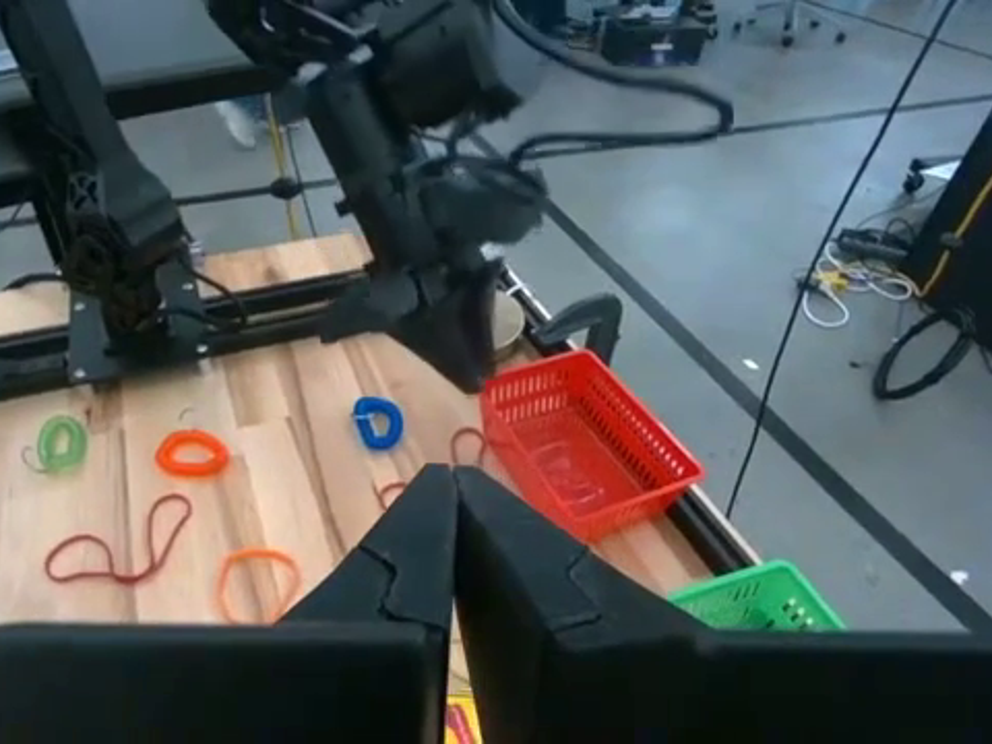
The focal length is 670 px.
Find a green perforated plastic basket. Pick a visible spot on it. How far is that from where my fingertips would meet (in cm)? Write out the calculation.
Where the fingertips would meet: pixel (462, 489), depth ~ 10.9 cm
Green perforated plastic basket: pixel (763, 598), depth ~ 41.7 cm
Forward = object depth - fingertip depth = 41.7 - 10.9 = 30.8 cm
Right of the fingertips ~ 22.0 cm
Down from the fingertips ~ 12.1 cm
Straight-line distance = sqrt(forward**2 + right**2 + down**2) = sqrt(30.8**2 + 22.0**2 + 12.1**2) = 39.7 cm
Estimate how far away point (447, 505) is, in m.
0.09
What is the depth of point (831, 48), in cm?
433.3
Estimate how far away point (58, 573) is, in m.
0.47
